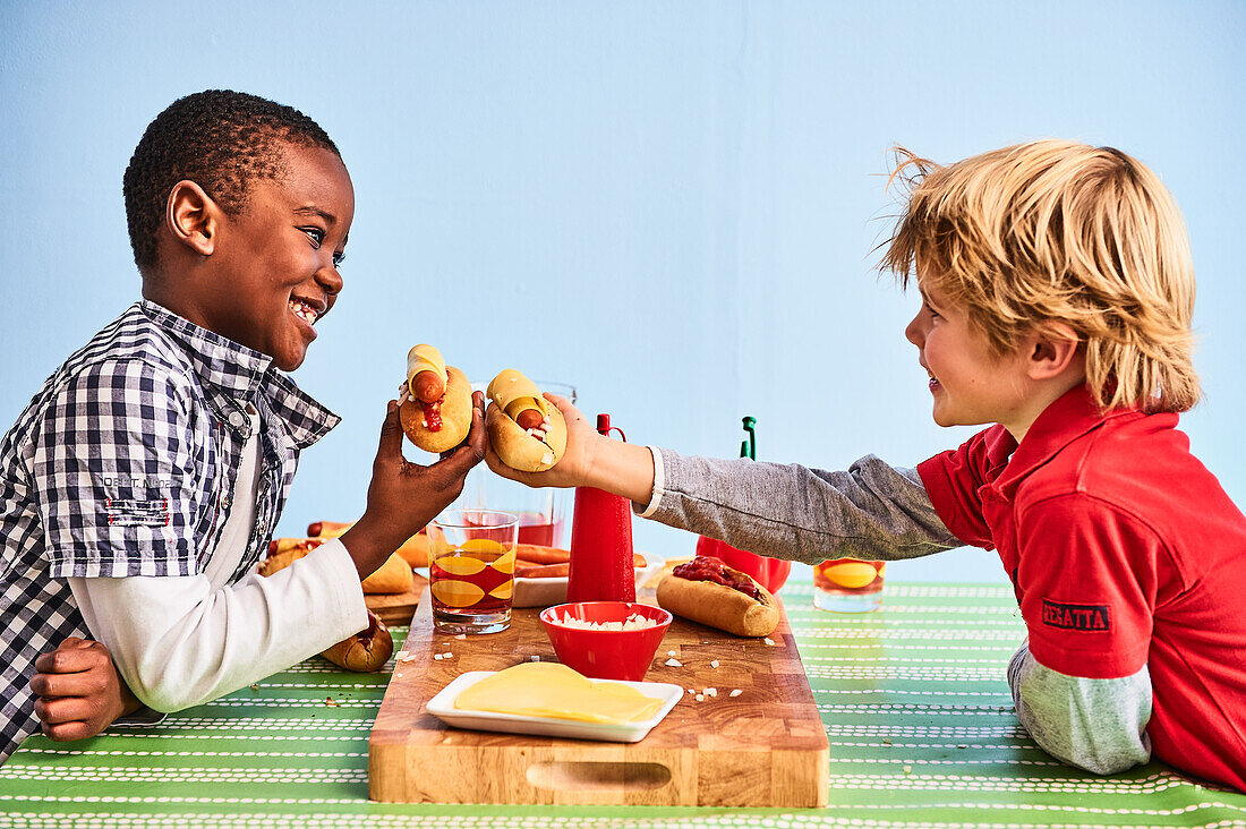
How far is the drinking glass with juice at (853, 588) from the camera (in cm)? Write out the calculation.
Edge pixels: (814, 585), (883, 585)
Physical span: about 9.1 cm
Span in pixels = 883 - 814 = 69 px
Focal length: about 1070 px
Depth = focal length * physical span / span in pixels = 1070 * 9.1 / 69 = 141.1 cm
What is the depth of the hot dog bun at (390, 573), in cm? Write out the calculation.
Edge pixels: (362, 581), (412, 581)
Physical span: about 6.0 cm
Span in pixels = 412 - 362 = 50 px
Depth = focal length * physical span / span in pixels = 1070 * 6.0 / 50 = 128.4 cm
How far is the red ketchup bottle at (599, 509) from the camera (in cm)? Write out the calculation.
Edge pixels: (602, 414), (600, 601)
Physical span: about 20.9 cm
Span in pixels = sqrt((602 - 600)^2 + (601 - 414)^2) = 187 px
Depth = focal length * physical span / span in pixels = 1070 * 20.9 / 187 = 119.6 cm
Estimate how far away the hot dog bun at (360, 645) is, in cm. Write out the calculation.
Edge pixels: (334, 664), (383, 622)
Physical span: about 6.5 cm
Span in pixels = sqrt((383 - 334)^2 + (664 - 622)^2) = 65 px
Depth = focal length * physical span / span in pixels = 1070 * 6.5 / 65 = 107.0 cm
